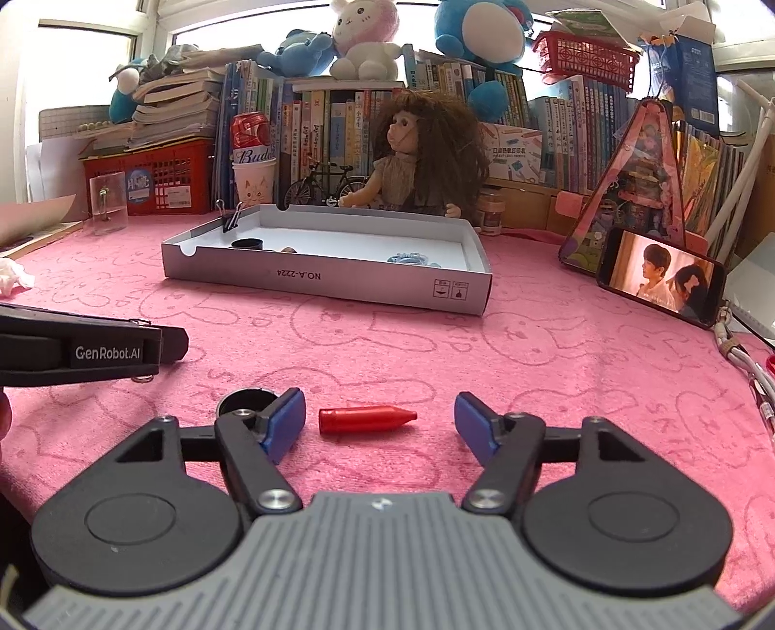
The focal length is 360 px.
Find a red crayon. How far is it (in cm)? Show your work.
Pixel: (386, 416)
Edges: (318, 422), (416, 416)
Apparent size = √((416 - 318)² + (422 - 416)²) = 98 px
Real size ≈ 4.6 cm
Depth = focal length × real size / apparent size = 360 × 4.6 / 98 = 16.9 cm
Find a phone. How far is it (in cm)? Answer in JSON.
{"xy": [682, 283], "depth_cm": 31.0}
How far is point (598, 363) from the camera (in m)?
0.217
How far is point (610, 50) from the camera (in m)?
0.456
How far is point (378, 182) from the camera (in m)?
0.538
